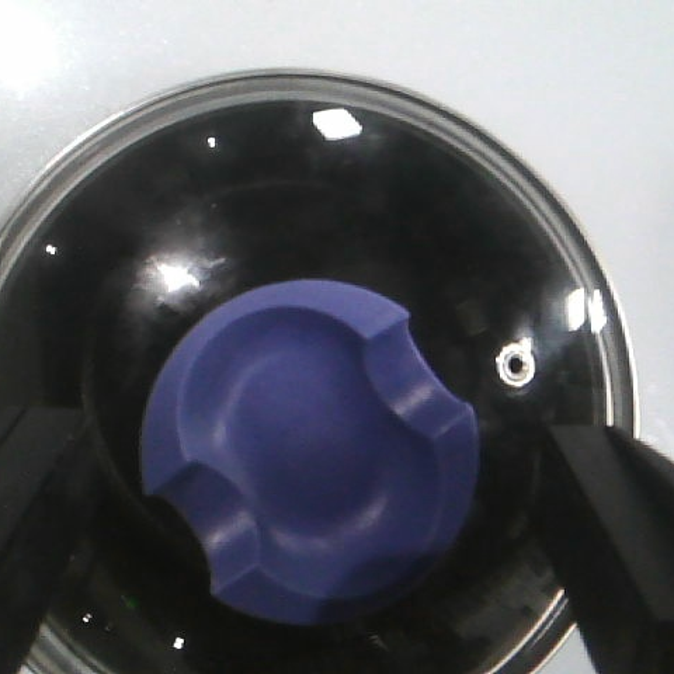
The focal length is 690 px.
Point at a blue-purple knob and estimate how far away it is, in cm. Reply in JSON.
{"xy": [308, 443], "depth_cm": 12.9}
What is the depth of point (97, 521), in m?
0.182
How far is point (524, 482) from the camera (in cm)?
18.0
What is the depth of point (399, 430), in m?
0.130
